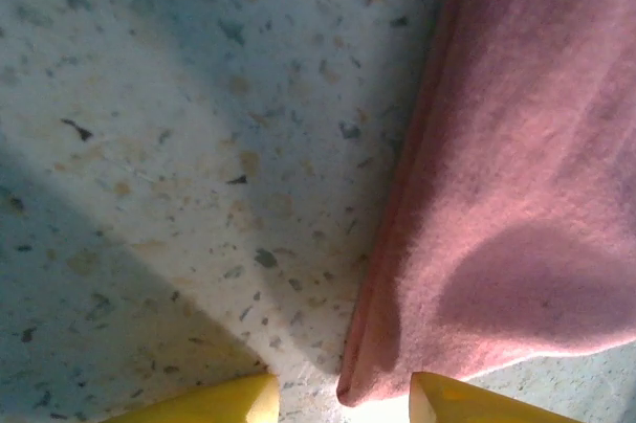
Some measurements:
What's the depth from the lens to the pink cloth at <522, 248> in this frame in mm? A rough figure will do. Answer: The pink cloth at <522, 248> is at a depth of 102 millimetres.
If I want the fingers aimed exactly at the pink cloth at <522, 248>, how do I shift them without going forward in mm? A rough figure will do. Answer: To face the pink cloth at <522, 248> head-on, the hand should translate 45 millimetres to the right and 25 millimetres up.
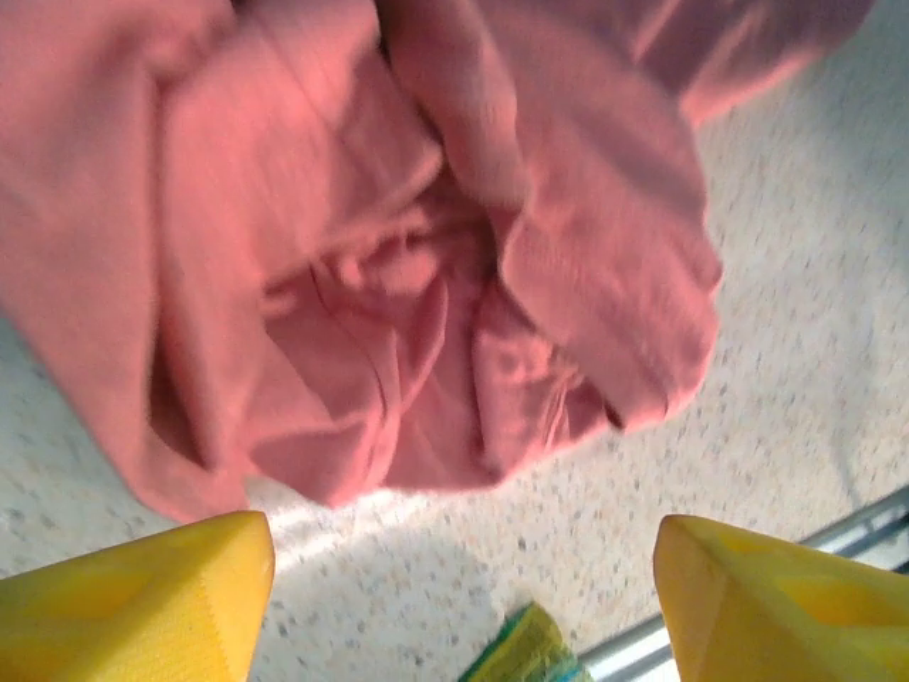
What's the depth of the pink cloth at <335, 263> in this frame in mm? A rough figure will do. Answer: The pink cloth at <335, 263> is at a depth of 188 millimetres.
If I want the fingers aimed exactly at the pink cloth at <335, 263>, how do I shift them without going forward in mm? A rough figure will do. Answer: To face the pink cloth at <335, 263> head-on, the hand should translate 44 millimetres to the left and 11 millimetres up.
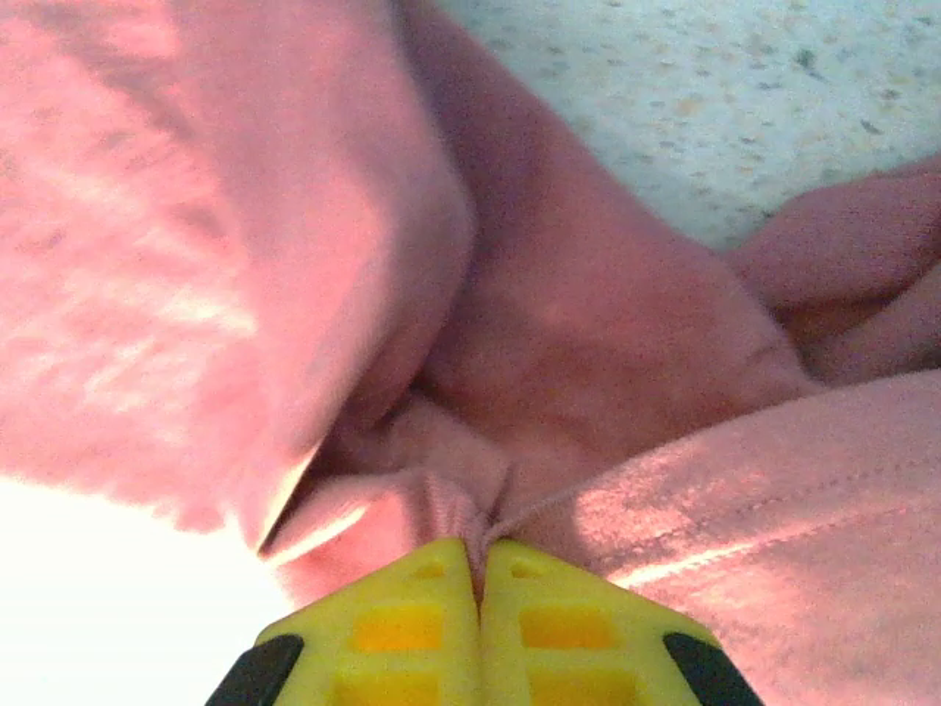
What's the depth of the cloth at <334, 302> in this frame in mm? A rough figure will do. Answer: The cloth at <334, 302> is at a depth of 141 millimetres.
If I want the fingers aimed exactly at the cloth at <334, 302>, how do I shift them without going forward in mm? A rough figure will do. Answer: To face the cloth at <334, 302> head-on, the hand should translate 36 millimetres to the left and 22 millimetres up.
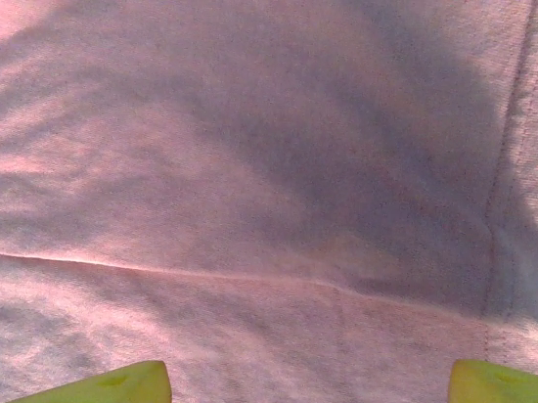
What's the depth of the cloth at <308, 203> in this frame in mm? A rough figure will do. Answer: The cloth at <308, 203> is at a depth of 145 millimetres.
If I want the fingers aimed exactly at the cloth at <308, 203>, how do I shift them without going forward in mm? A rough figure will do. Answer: To face the cloth at <308, 203> head-on, the hand should translate 1 millimetre to the right and 19 millimetres up.
